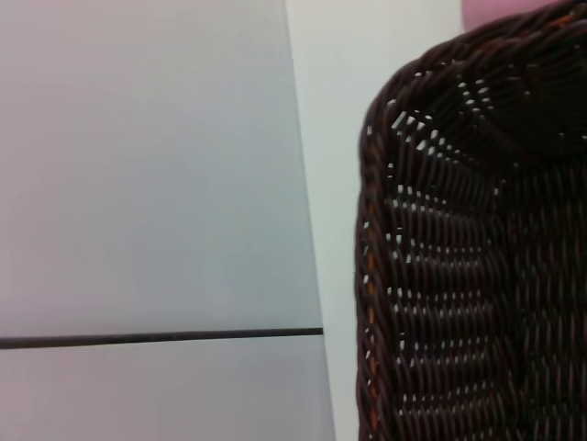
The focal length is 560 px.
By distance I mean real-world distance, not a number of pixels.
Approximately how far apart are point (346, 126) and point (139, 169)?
163mm

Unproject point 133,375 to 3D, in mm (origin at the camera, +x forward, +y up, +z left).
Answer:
(279, -76, 76)

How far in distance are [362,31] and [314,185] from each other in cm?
11.5

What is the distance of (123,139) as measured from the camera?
303 mm

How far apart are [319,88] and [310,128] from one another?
3.0 centimetres

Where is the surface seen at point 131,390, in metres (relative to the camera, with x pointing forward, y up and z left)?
(0.278, -0.083, 0.077)

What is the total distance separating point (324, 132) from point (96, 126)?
17.7 centimetres

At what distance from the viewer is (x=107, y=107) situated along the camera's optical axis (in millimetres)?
300

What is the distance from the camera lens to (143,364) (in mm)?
283

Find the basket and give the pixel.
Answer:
(468, 258)

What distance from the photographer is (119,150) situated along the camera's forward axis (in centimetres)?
30.0

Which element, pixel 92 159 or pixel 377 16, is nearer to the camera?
pixel 92 159

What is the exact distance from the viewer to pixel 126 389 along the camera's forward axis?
27.6 cm

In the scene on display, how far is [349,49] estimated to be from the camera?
408mm

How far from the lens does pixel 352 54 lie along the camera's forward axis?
1.332 feet

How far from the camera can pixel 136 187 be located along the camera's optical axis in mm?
302
